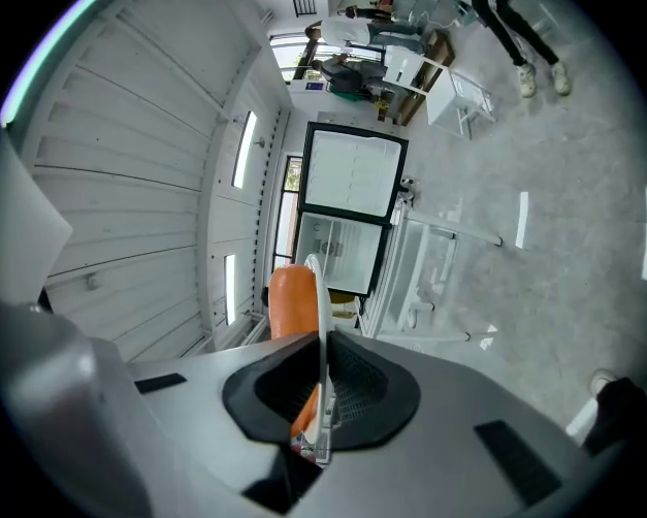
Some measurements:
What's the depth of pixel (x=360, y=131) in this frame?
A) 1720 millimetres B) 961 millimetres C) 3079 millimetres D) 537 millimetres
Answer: D)
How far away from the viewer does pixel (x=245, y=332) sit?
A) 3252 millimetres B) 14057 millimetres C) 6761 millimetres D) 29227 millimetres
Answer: A)
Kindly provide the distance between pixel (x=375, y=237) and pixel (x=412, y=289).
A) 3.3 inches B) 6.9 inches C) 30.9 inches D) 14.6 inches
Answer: D)
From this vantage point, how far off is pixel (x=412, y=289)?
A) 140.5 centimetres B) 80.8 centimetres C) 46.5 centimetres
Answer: B)
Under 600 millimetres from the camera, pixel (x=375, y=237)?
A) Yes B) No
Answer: B)
